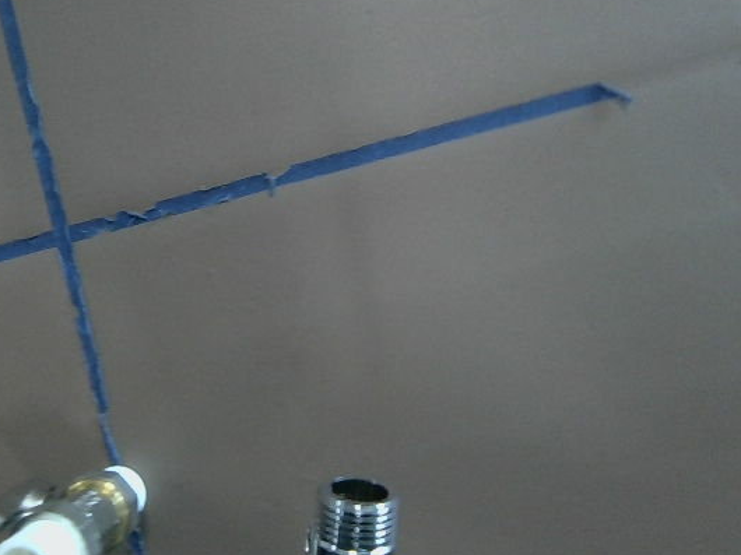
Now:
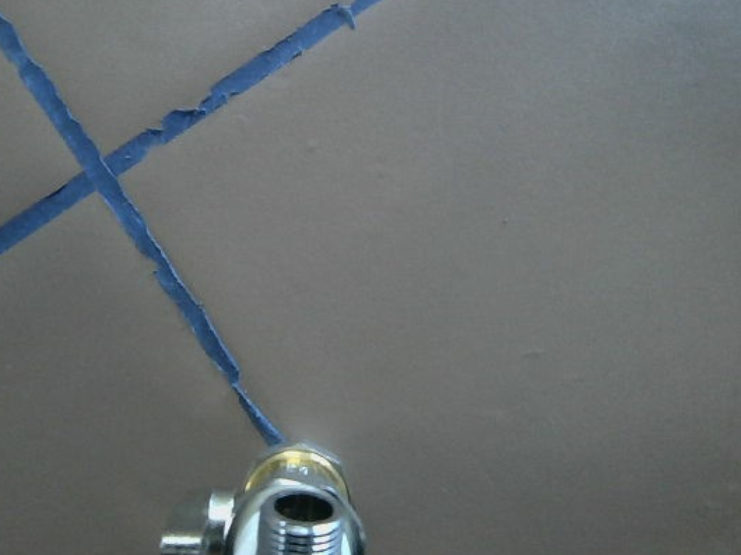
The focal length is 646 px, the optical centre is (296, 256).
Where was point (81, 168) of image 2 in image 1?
[51, 227]
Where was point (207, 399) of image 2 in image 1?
[80, 416]
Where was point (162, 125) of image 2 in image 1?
[114, 217]
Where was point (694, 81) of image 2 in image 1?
[511, 329]
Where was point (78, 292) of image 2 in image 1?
[22, 312]
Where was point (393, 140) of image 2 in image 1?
[269, 288]
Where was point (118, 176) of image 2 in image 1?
[72, 243]
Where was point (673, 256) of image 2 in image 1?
[437, 451]
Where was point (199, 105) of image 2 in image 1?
[143, 213]
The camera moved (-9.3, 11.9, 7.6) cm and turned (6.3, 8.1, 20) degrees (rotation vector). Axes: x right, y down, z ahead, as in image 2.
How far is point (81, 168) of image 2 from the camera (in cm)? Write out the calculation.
Match in image 1: (51, 227)
Lens distortion: small
Without the rotation = (51, 227) rotated by (-6.3, -8.1, -20) degrees = (-43, 406)
Shift in y = 406 - 168 = 238 px
Pixels from centre = 406 - 256 = 150 px
Depth = (focal length × move down - pixels from centre × move ahead) / shift = (646 × 11.9 - 150 × 7.6) / 238 = (7687.4 - 1140) / 238 = 6547.4 / 238 = 27.5 cm
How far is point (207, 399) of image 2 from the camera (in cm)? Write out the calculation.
Match in image 1: (80, 416)
Lens distortion: small
Without the rotation = (80, 416) rotated by (-6.3, -8.1, -20) degrees = (52, 592)
Shift in y = 592 - 399 = 193 px
Pixels from centre = 592 - 256 = 336 px
Depth = (focal length × move down - pixels from centre × move ahead) / shift = (646 × 11.9 - 336 × 7.6) / 193 = (7687.4 - 2553.6) / 193 = 5133.8 / 193 = 26.6 cm
